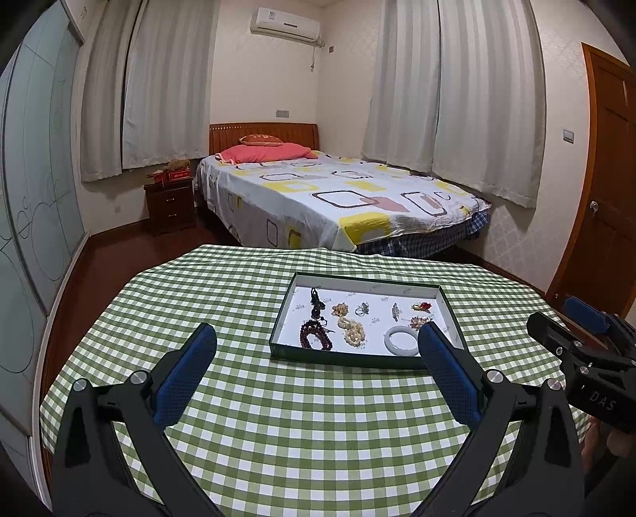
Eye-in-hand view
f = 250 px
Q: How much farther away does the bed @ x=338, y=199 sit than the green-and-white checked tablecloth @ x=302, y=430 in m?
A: Around 0.680m deeper.
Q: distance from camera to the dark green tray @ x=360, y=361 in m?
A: About 0.344m.
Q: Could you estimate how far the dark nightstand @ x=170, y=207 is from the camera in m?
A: About 1.870m.
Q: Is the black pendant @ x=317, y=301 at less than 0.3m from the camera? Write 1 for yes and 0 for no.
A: 0
